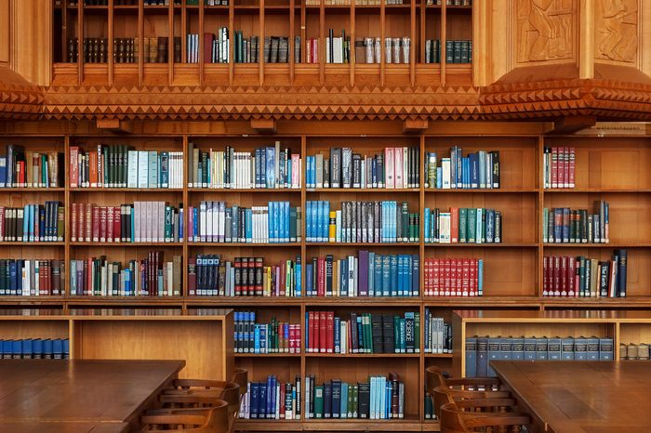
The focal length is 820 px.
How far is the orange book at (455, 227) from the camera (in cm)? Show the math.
Endpoints: (454, 207), (454, 242)
Actual size ≈ 29.4 cm
Size in the image = 242 - 207 = 35 px
Distance = focal length × actual size / size in the image = 820 × 29.4 / 35 = 688.8 cm
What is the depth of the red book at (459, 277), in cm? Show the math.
Endpoints: (458, 259), (458, 296)
Actual size ≈ 31.0 cm
Size in the image = 296 - 259 = 37 px
Distance = focal length × actual size / size in the image = 820 × 31.0 / 37 = 687.0 cm
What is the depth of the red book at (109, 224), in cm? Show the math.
Endpoints: (110, 206), (109, 242)
Actual size ≈ 30.1 cm
Size in the image = √((110 - 109)² + (242 - 206)²) = 36 px
Distance = focal length × actual size / size in the image = 820 × 30.1 / 36 = 685.6 cm
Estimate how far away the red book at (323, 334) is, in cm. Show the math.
Endpoints: (323, 311), (322, 352)
Actual size ≈ 34.4 cm
Size in the image = √((323 - 322)² + (352 - 311)²) = 41 px
Distance = focal length × actual size / size in the image = 820 × 34.4 / 41 = 688.0 cm
